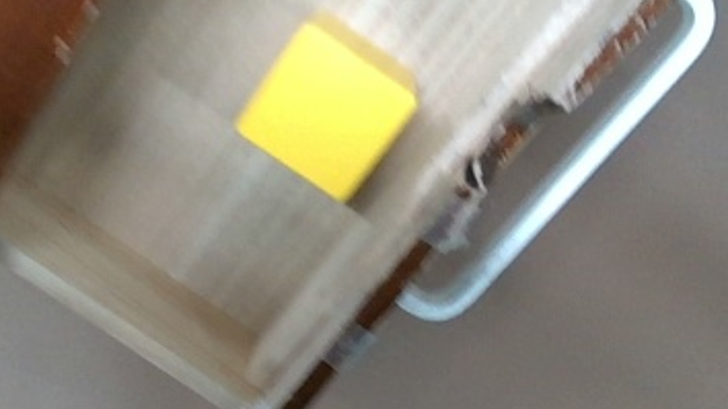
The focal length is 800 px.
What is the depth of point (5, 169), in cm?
27.2
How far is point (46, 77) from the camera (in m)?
0.26
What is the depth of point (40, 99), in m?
0.26
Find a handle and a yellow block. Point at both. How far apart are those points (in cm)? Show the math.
Handle: pixel (445, 303), depth ≈ 33.4 cm
Yellow block: pixel (332, 105), depth ≈ 29.2 cm
Difference across the image ≈ 9.2 cm
Depth difference = 33.4 − 29.2 = 4.2 cm
Total distance = √(difference across the image² + depth difference²) = √(9.2² + 4.2²) = 10.1 cm
